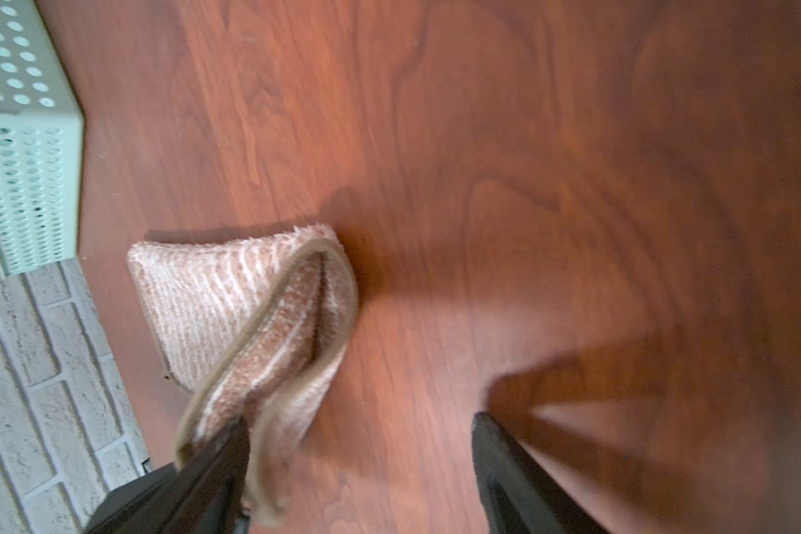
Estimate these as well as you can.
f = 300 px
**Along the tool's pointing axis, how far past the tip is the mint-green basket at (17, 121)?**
8.3 inches in the pointing direction.

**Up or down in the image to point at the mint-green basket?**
Up, as the camera sees it.

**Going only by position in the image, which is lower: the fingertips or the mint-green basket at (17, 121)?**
The fingertips are lower in the image.

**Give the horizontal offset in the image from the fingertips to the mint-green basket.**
For the mint-green basket: 11.7 inches to the left.

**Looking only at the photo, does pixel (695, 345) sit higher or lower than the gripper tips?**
In the photo, pixel (695, 345) appears higher than the gripper tips.

